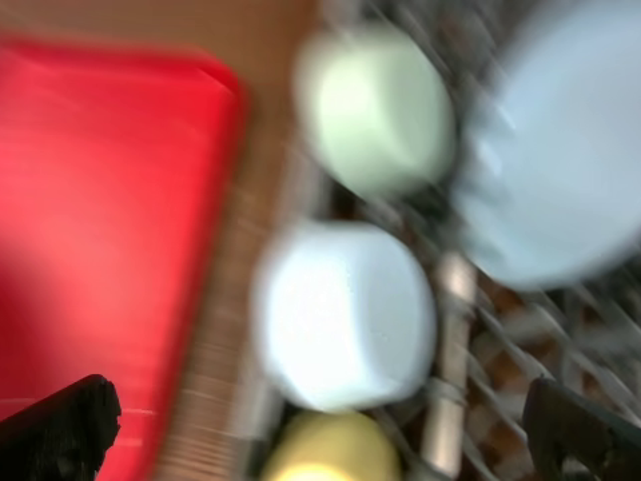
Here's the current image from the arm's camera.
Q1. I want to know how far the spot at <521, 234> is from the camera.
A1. 0.304 metres.

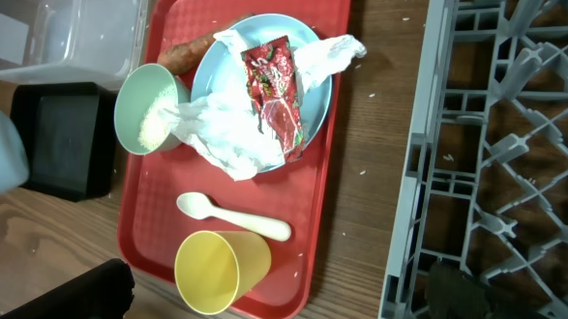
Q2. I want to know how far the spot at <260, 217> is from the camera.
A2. 0.356 metres.

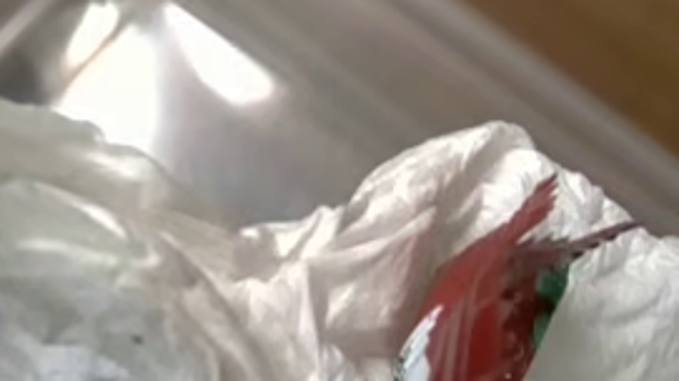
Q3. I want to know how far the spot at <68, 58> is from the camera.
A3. 0.285 metres.

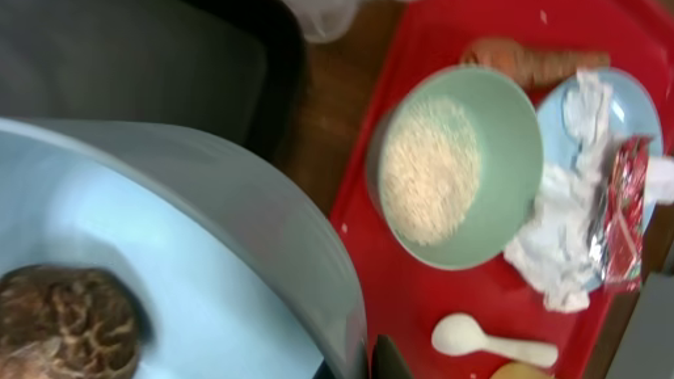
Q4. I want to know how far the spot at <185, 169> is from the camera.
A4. 0.078 metres.

